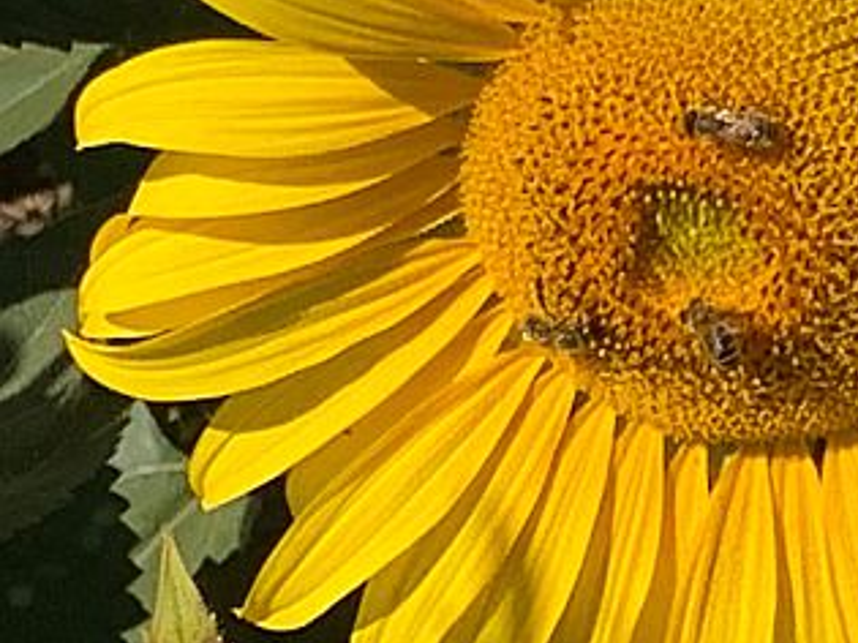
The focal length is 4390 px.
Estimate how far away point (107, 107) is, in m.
0.58
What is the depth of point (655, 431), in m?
0.62
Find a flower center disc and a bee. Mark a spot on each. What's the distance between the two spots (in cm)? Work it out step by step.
Flower center disc: pixel (739, 200), depth ≈ 58.8 cm
Bee: pixel (734, 126), depth ≈ 57.5 cm
Difference across the image ≈ 0.9 cm
Depth difference = 58.8 - 57.5 = 1.3 cm
Total distance = sqrt(difference across the image^2 + depth difference^2) = sqrt(0.9^2 + 1.3^2) = 1.6 cm
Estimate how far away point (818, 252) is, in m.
0.59
